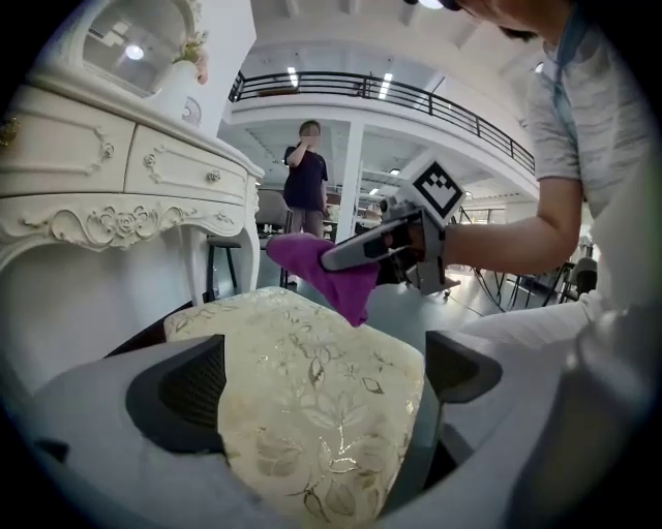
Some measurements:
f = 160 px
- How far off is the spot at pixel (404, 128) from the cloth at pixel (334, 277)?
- about 319.0 centimeters
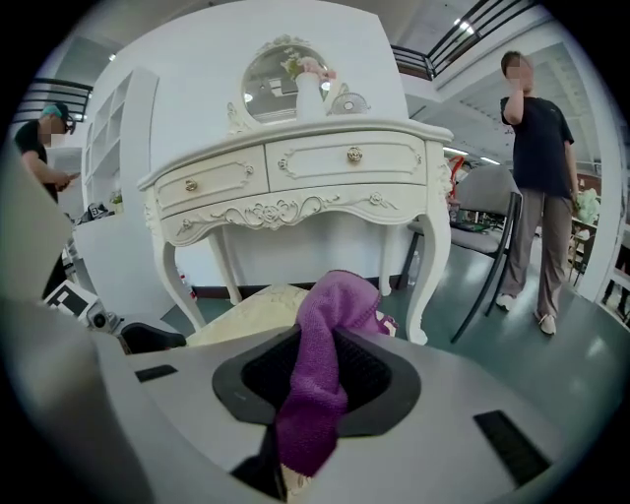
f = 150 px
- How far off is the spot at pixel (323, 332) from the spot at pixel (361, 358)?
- about 3.4 centimeters
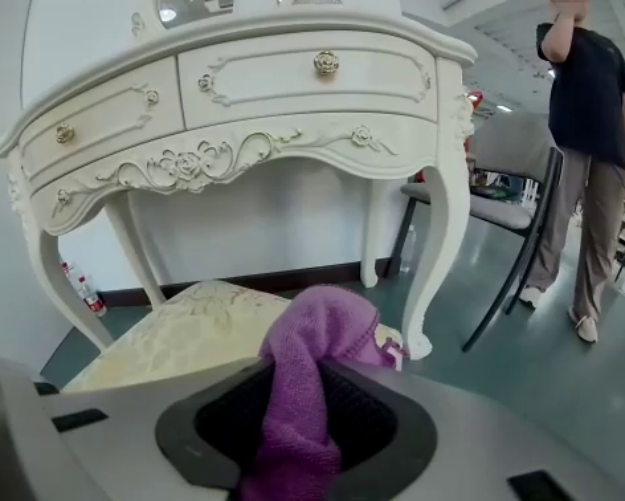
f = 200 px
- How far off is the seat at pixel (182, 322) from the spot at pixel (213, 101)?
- about 28.2 centimeters
